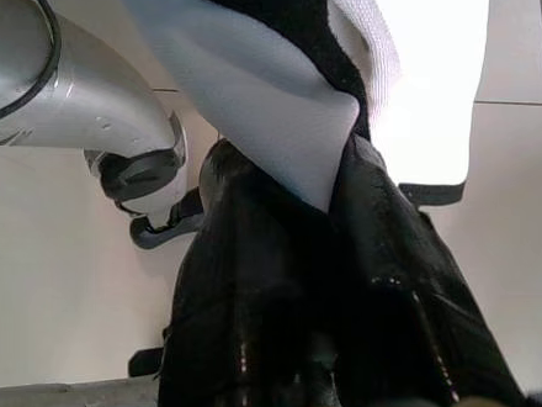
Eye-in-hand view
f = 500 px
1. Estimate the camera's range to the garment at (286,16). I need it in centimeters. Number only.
6.6
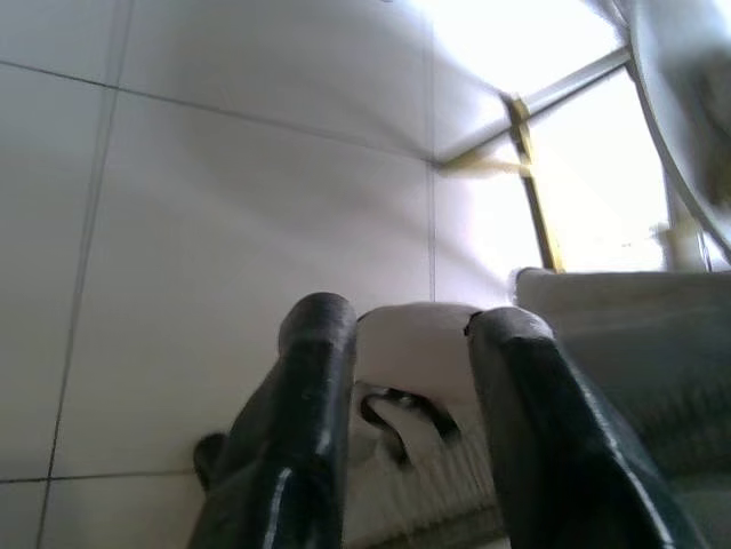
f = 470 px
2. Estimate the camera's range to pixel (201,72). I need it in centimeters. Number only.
78.6
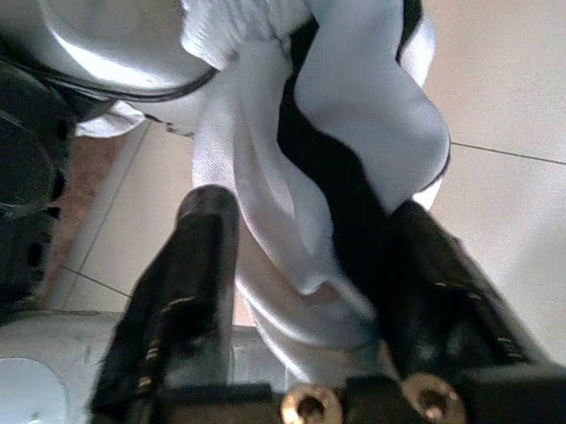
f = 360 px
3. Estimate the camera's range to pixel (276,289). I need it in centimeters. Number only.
8.8
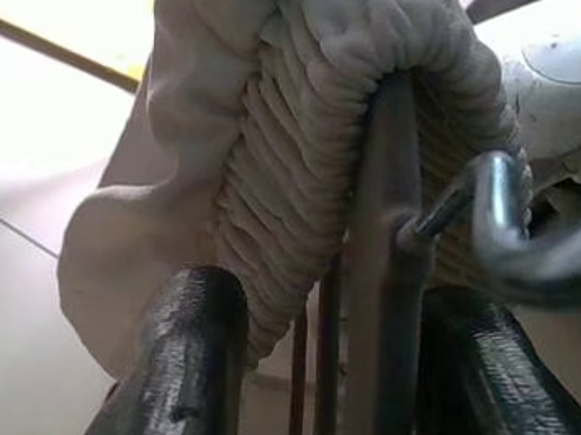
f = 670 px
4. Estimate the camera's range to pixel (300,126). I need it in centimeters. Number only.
10.5
